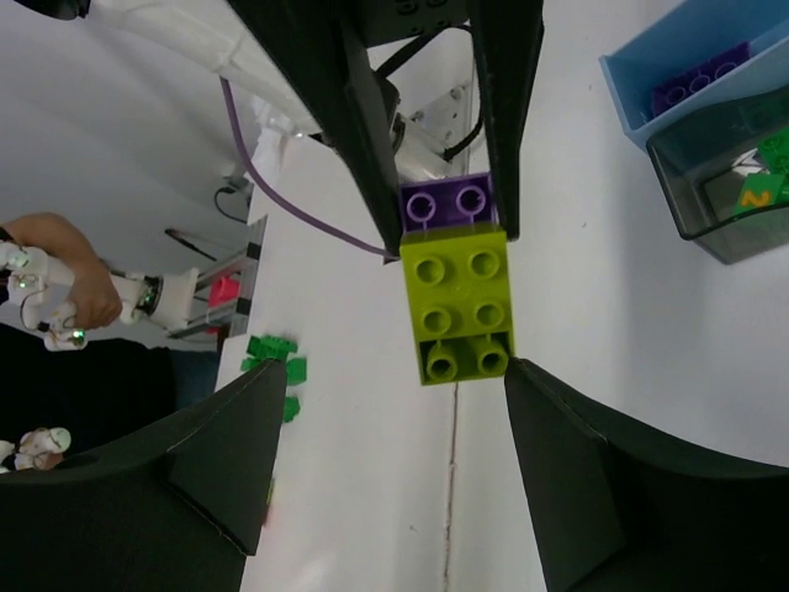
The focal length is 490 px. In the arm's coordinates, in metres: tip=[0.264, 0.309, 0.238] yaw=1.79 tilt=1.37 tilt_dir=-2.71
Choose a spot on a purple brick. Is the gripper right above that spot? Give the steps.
Purple brick: pixel (459, 200)
Spot straight below the gripper: (425, 380)
Gap right in the picture ≈ 0.025 m
Gap up in the picture ≈ 0.053 m
Picture right, in the arm's axes = (cos(yaw), sin(yaw)) = (cos(1.79), sin(1.79)) = (-0.217, 0.976)
Picture up, in the arm's axes = (-sin(yaw), cos(yaw)) = (-0.976, -0.217)
Move = gap right * picture right + gap up * picture up = 0.025 * (-0.217, 0.976) + 0.053 * (-0.976, -0.217) = (-0.057, 0.013) m
Target = tip + move = (0.264, 0.309) + (-0.057, 0.013) = (0.207, 0.322) m
Distance to move = sqrt((-0.057)^2 + 0.013^2) = 0.058 m
Lined up (within 0.02 m)? 0.058 >= 0.02, so no
